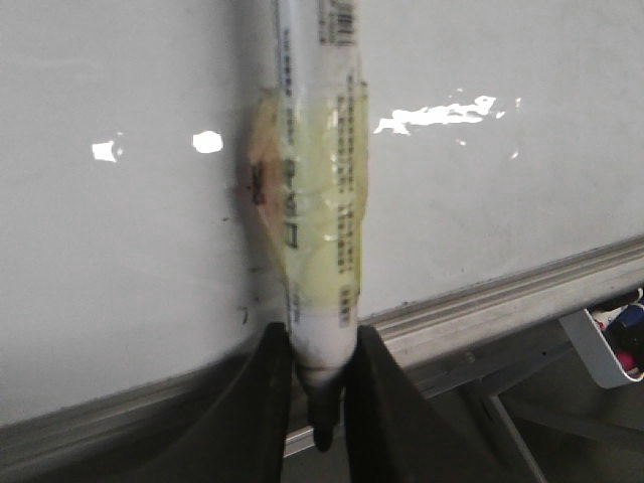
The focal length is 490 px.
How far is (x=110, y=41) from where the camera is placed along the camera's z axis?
0.096 metres

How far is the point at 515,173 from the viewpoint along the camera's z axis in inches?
6.16

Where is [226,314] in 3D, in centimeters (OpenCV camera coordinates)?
(-2.4, 2.3, 12.2)

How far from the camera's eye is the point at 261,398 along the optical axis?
0.267 feet

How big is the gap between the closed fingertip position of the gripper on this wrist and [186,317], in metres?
0.033

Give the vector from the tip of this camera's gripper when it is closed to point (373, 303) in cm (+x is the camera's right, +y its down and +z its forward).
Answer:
(1.5, -0.9, 2.7)

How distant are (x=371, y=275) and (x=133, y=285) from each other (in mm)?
63

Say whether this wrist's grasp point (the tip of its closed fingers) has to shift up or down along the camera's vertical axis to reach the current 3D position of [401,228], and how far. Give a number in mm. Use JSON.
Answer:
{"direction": "up", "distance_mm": 31}

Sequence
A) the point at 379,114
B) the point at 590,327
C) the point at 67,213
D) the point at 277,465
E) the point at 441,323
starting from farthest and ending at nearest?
1. the point at 590,327
2. the point at 441,323
3. the point at 379,114
4. the point at 67,213
5. the point at 277,465

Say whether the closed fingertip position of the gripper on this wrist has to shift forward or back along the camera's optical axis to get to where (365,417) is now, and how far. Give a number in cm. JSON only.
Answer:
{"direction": "back", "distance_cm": 2.9}

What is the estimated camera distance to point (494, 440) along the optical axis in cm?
103.9

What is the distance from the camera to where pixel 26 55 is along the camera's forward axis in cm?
9.1

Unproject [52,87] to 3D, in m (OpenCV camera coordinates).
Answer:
(-0.051, -0.025, 0.094)

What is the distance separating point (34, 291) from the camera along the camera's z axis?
101mm

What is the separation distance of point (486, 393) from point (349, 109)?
107.1cm

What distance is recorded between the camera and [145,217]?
107 millimetres

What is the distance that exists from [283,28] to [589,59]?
0.397 feet

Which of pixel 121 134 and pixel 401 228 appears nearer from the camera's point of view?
pixel 121 134

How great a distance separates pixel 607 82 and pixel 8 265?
17.9 cm

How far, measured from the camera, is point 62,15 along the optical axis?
9.2 centimetres

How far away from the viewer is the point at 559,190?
16.8cm

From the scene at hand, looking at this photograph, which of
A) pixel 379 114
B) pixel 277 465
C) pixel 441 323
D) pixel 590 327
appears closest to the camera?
pixel 277 465

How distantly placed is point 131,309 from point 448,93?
0.098 meters

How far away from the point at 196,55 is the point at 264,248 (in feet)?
0.151

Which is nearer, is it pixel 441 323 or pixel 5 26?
pixel 5 26

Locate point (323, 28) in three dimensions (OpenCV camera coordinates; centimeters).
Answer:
(0.0, -3.1, 8.1)

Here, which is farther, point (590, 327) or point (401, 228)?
point (590, 327)
